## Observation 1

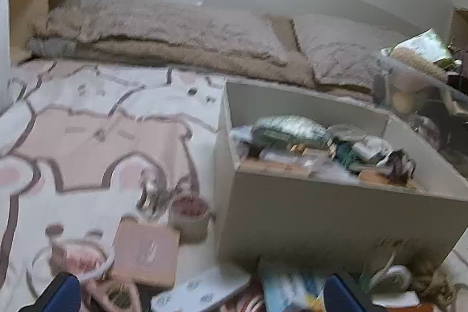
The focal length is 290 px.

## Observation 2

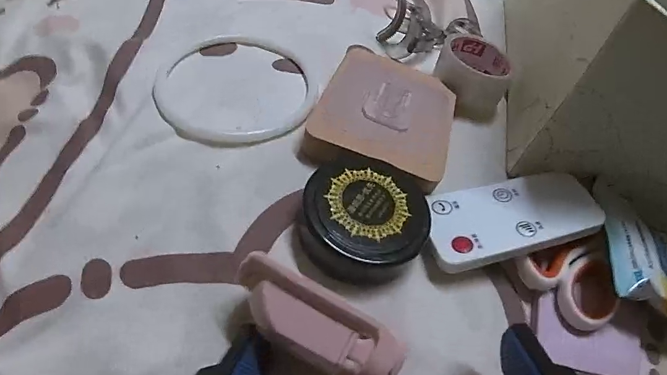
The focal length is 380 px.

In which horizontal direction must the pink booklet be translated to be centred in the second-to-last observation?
Right.
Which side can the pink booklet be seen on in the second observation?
Right.
